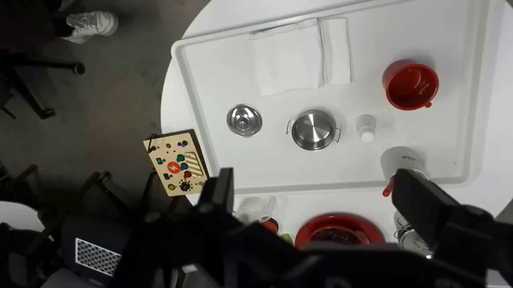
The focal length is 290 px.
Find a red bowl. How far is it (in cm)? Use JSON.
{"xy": [334, 227], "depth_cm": 80.6}
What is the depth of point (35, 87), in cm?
170.3
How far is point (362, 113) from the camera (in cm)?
68.4
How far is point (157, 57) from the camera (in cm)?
149.5
